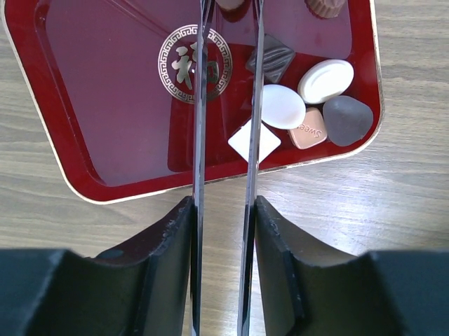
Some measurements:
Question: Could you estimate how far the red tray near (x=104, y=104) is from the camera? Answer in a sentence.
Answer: The estimated depth of the red tray near (x=104, y=104) from the camera is 0.217 m.

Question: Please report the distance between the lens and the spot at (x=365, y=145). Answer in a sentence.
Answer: The scene depth at the spot at (x=365, y=145) is 0.187 m.

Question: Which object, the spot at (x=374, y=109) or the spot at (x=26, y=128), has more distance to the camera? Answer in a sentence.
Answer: Out of the spot at (x=374, y=109) and the spot at (x=26, y=128), the one further from the camera is the spot at (x=26, y=128).

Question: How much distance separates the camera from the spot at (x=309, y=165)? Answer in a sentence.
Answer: The estimated depth of the spot at (x=309, y=165) from the camera is 0.216 m.

